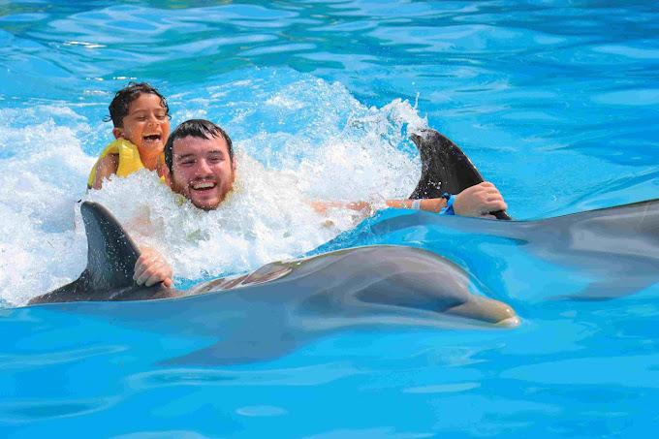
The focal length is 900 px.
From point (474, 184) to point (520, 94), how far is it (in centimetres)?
305

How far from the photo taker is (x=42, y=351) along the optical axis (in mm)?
3225

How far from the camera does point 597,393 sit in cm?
254

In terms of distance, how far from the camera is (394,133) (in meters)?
6.54

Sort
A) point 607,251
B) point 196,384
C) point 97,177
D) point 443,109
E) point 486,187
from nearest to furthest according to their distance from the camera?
point 196,384 → point 607,251 → point 486,187 → point 97,177 → point 443,109

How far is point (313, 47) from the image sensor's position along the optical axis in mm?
9227

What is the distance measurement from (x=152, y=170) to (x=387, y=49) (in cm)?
377

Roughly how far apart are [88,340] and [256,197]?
1841mm

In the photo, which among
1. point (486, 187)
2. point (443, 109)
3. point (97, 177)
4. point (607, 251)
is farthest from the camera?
point (443, 109)

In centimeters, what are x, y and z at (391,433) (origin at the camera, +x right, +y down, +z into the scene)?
(17, 58, 241)

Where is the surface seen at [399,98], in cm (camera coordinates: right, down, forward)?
(55, -95, 702)

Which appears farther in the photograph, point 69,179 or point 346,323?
point 69,179

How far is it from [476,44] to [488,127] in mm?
2443

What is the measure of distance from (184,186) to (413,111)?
2580mm

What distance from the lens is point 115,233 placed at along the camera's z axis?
11.4 ft

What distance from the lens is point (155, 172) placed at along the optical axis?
17.2 feet

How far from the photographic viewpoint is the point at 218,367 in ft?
9.50

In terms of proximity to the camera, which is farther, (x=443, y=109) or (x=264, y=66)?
(x=264, y=66)

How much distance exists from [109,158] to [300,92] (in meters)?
2.53

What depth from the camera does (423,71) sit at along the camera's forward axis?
8203 millimetres

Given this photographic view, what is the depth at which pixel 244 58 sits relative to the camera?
8.94 meters

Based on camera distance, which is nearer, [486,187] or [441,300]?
[441,300]

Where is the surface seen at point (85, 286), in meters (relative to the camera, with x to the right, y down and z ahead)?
(-1.00, 0.27, 3.66)
